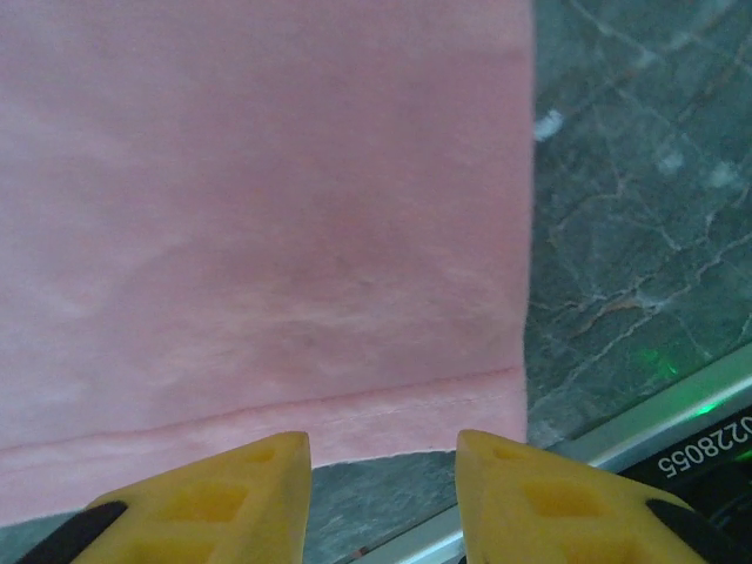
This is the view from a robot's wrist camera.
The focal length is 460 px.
**Question:** In order to align with the pink cloth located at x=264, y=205, should the arm translate left or right? Reply in plain English.
**Answer:** Confirmed: left.

**Question:** what depth is the pink cloth at
Reply in plain English.
**Answer:** It's roughly 3.4 inches from the lens.

**Question:** image from the wrist: is it up or down to get on the pink cloth
Reply in plain English.
**Answer:** Looks like up.

